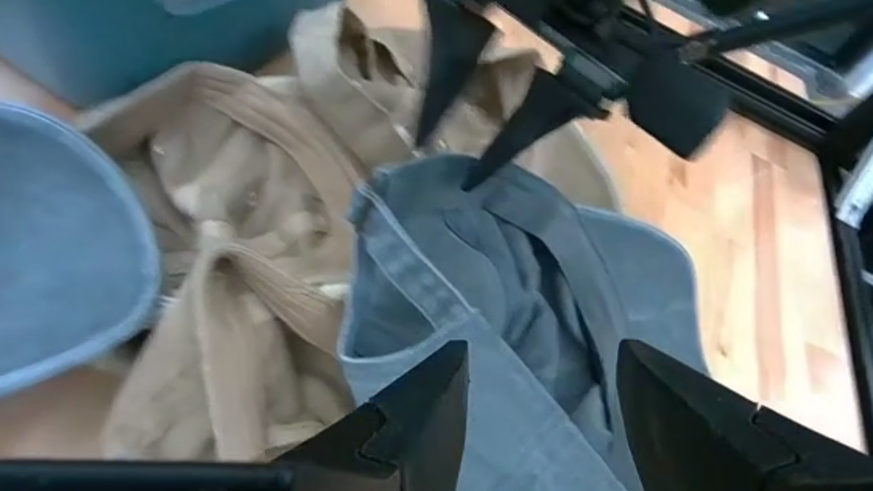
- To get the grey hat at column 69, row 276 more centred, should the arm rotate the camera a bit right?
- no
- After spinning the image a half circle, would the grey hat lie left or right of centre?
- right
